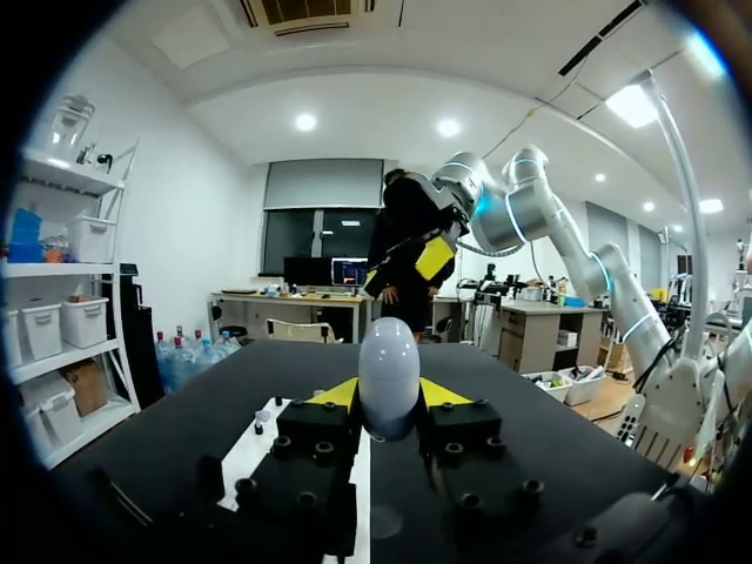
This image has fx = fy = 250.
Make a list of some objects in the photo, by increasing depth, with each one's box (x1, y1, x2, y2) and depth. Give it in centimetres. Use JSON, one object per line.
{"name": "white storage bin", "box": [558, 365, 605, 405], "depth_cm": 122.1}
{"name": "white storage bin", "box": [522, 371, 572, 402], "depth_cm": 125.8}
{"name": "plastic water bottle", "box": [195, 338, 222, 375], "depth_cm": 133.6}
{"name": "wooden desk", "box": [210, 293, 372, 343], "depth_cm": 223.7}
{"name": "black computer monitor", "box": [283, 257, 333, 286], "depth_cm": 275.1}
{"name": "black computer monitor", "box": [333, 258, 367, 287], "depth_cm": 283.6}

